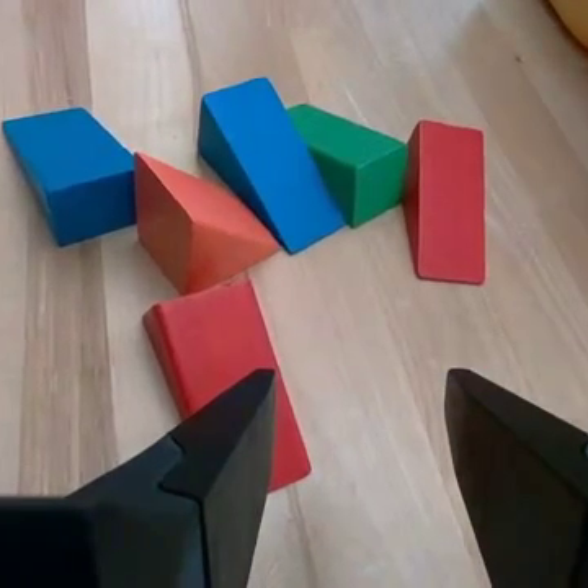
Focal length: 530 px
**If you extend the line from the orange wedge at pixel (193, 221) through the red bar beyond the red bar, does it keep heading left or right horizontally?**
right

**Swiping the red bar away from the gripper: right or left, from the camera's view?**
right

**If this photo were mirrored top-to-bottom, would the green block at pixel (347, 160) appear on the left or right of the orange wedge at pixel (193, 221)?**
right

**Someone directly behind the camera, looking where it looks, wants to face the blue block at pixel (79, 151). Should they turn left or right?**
left

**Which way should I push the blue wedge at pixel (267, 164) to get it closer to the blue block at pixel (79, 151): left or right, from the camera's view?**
left

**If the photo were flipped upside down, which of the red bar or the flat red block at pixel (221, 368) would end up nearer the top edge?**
the flat red block

